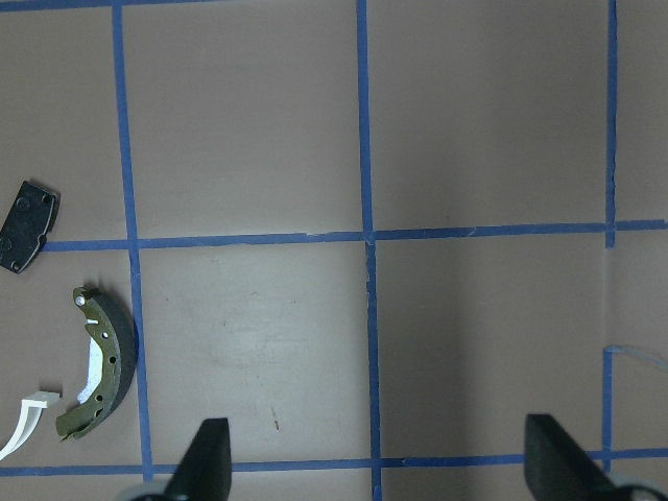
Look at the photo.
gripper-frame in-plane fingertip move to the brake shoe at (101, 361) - left 25 cm; down 9 cm
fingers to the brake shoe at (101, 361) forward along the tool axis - 32 cm
